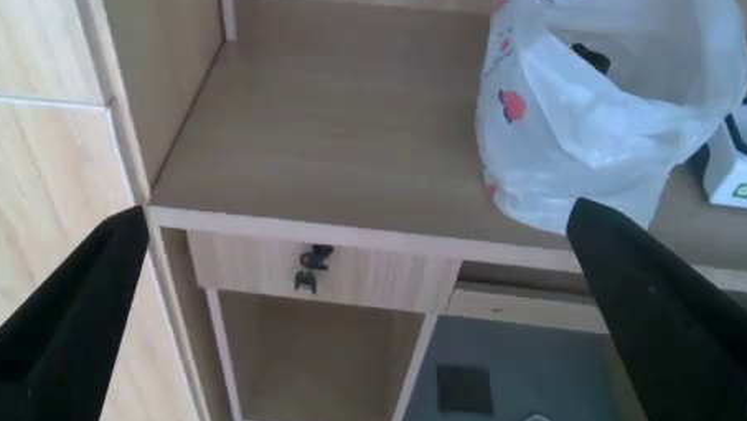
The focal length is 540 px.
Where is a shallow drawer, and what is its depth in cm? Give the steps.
Location: (368, 278)
Endpoints: (194, 259), (451, 286)
Span in the image = sqrt((451 - 194)^2 + (286 - 259)^2) = 258 px
Physical span ≈ 28.2 cm
Distance = focal length * physical span / span in the image = 540 * 28.2 / 258 = 59.0 cm
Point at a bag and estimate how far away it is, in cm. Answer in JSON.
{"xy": [589, 134], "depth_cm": 41.2}
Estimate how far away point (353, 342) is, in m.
1.060
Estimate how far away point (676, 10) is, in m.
0.569
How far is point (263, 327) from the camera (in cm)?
101.7
